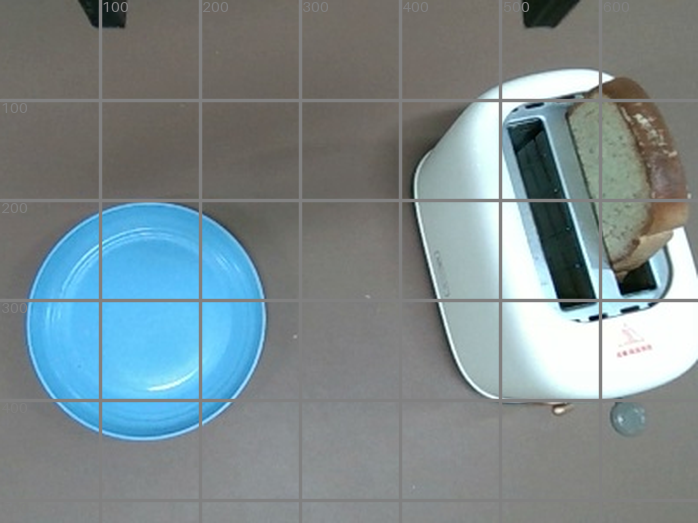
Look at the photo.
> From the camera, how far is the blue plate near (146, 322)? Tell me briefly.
Depth: 0.576 meters.
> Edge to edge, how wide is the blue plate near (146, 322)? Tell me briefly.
I'd say 0.200 meters.
